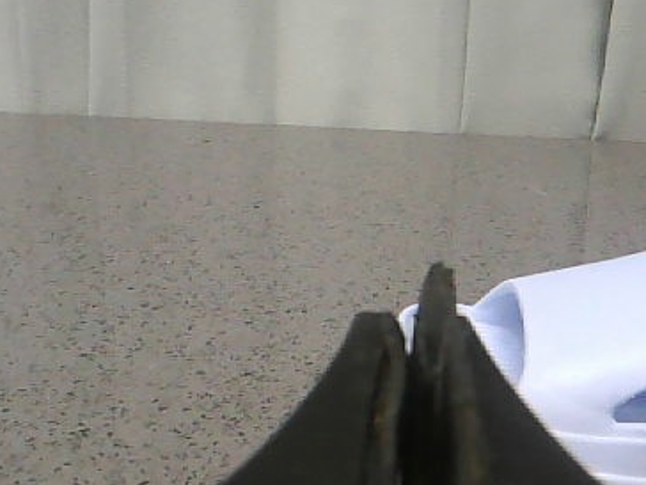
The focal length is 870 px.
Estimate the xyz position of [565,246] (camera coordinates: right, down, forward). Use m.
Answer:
(0.141, 0.003, 0.498)

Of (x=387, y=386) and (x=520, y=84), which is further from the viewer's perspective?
(x=520, y=84)

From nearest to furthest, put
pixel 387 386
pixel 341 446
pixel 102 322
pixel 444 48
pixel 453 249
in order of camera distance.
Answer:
pixel 341 446
pixel 387 386
pixel 102 322
pixel 453 249
pixel 444 48

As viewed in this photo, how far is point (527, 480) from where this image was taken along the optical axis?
0.078 m

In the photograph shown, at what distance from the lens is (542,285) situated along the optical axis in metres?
0.331

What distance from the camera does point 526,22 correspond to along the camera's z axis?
0.712m

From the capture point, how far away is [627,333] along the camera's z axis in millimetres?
291

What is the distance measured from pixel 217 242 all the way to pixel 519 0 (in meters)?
0.366

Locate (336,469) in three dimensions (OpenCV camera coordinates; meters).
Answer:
(0.001, 0.020, 0.080)

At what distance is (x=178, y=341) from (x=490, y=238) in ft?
0.683

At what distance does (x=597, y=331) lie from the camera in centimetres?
29.6

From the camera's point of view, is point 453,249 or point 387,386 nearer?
point 387,386

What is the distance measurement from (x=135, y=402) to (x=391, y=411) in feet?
0.821

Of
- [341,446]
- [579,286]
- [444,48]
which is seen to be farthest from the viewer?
[444,48]

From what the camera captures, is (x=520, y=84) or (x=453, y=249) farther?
(x=520, y=84)

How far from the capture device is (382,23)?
2.379 ft

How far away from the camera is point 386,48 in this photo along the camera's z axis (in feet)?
2.405

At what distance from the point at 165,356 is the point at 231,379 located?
0.113ft

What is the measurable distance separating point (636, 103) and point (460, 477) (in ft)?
2.335

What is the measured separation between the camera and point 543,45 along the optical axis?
71.8cm

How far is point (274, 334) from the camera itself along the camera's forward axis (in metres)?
0.388

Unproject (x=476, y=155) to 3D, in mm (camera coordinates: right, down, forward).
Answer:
(123, -70, 688)

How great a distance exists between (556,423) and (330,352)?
0.118 meters
